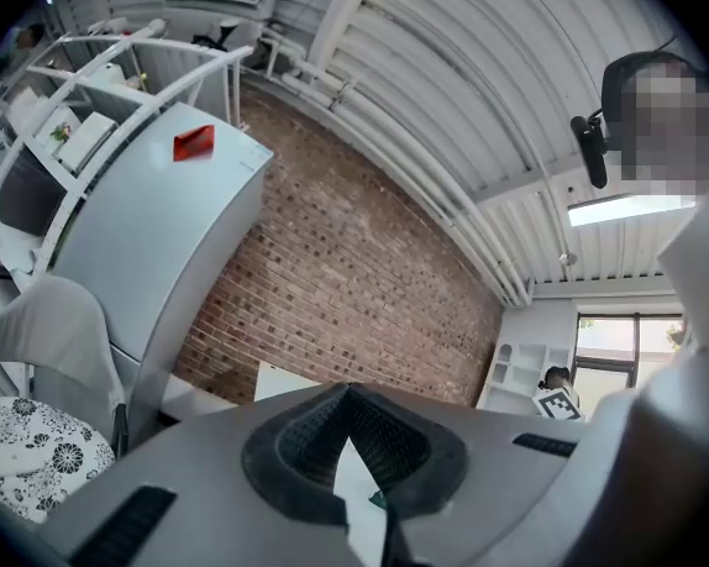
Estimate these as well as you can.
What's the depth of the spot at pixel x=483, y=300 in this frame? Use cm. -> 231 centimetres
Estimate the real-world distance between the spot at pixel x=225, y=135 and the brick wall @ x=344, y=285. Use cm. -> 111 centimetres
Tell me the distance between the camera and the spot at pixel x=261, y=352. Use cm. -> 107 centimetres
